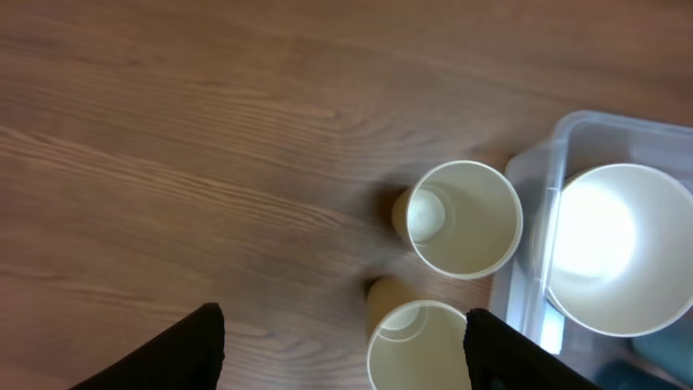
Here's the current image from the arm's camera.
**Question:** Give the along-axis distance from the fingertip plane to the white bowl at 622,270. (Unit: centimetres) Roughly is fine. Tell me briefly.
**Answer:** 25 centimeters in the pointing direction.

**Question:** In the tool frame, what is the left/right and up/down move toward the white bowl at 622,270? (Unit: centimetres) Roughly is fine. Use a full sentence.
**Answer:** It's 31 centimeters right and 18 centimeters down in the gripper's frame.

